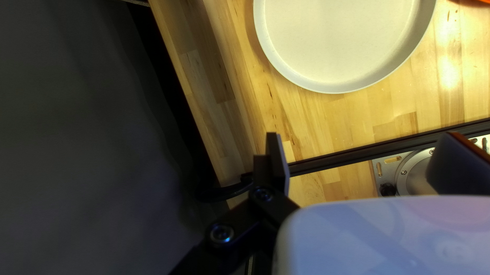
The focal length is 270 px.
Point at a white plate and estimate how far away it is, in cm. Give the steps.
Location: (337, 41)
Edge pixels: (261, 46), (416, 46)
Size in pixels = 416 - 261 = 155 px
True size ≈ 22.9 cm
Depth = focal length × true size / size in pixels = 270 × 22.9 / 155 = 39.9 cm
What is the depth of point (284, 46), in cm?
42.4
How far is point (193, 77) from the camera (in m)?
0.46
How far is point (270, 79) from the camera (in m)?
0.45
